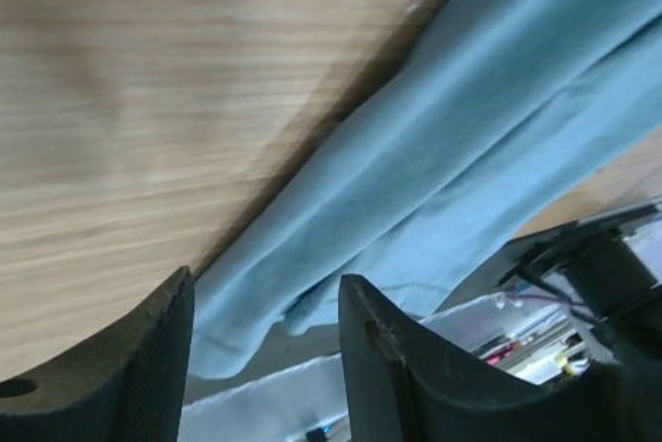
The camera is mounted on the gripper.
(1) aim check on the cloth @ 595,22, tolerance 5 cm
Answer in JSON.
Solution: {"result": false}
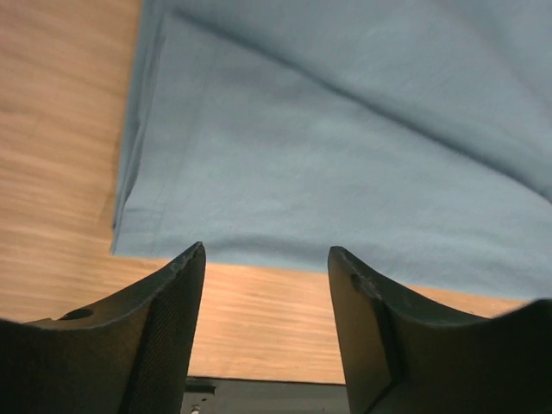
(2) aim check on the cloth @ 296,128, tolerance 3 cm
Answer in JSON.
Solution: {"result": true}
